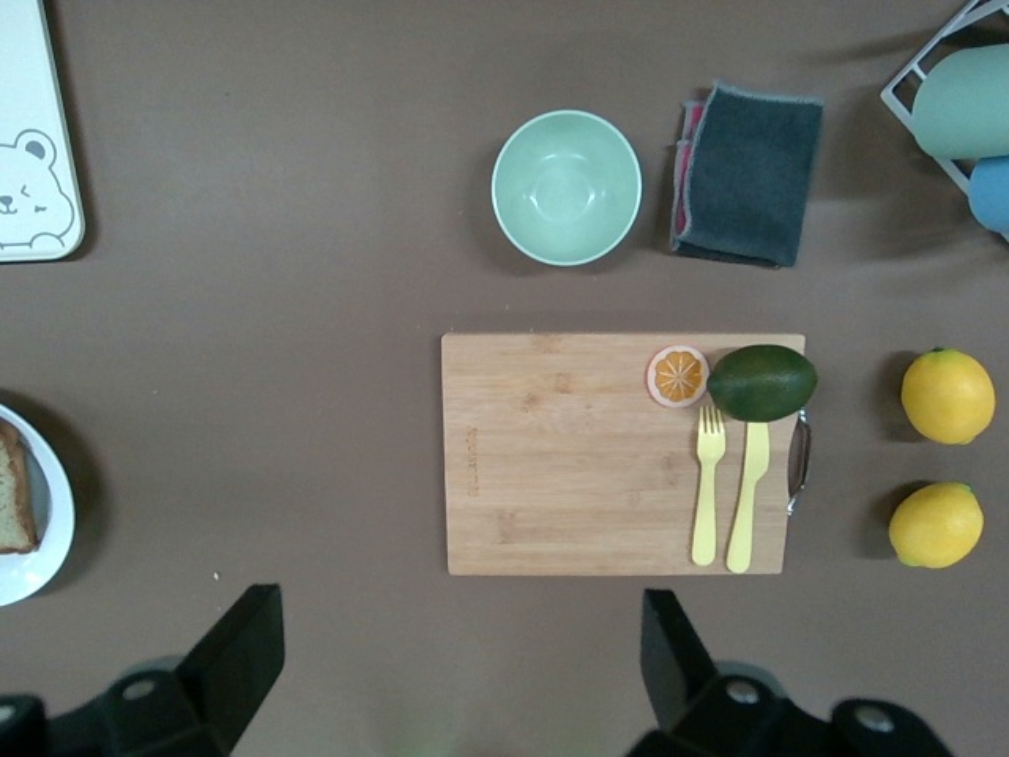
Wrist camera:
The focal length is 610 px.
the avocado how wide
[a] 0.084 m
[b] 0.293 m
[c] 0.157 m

a

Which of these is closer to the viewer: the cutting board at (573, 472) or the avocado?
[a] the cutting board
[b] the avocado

b

